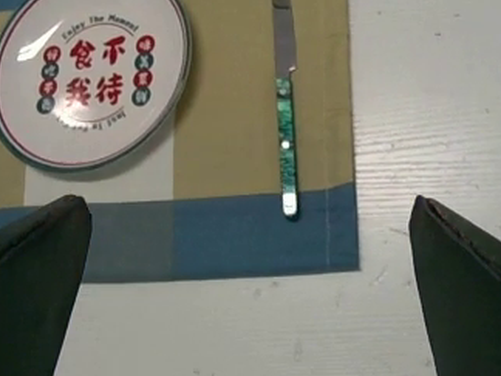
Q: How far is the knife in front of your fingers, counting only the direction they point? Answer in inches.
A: 12 inches.
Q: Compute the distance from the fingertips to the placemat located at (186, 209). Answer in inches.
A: 14 inches.
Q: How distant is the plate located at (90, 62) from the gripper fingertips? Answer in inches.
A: 17 inches.
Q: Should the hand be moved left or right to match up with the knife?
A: Right.
